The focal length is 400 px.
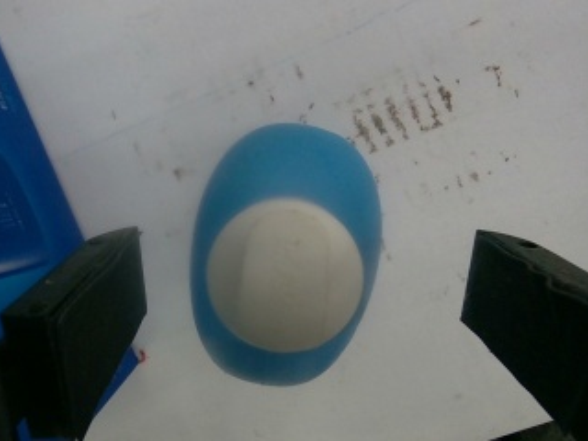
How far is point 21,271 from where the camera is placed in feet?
0.645

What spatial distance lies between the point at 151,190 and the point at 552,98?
0.266 meters

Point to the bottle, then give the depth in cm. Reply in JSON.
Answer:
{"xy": [287, 267], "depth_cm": 7.5}

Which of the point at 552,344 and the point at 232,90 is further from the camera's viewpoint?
the point at 232,90

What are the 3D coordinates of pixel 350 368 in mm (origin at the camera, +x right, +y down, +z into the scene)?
(39, 105, 286)

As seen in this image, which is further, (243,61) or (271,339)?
(243,61)

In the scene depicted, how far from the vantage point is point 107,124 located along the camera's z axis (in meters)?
0.259

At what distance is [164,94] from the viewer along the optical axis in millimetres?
257

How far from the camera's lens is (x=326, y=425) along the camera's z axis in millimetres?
292

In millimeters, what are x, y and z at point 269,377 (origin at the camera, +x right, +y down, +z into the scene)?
(-7, 42, 107)

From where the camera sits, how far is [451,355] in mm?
286

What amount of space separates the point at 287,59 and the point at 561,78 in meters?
0.173

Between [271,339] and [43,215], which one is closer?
[271,339]

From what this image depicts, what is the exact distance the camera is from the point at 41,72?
0.253 m

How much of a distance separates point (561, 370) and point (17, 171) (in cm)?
26.2

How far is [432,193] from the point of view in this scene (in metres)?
0.271

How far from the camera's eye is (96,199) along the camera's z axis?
265 mm

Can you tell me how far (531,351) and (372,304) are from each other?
0.202m
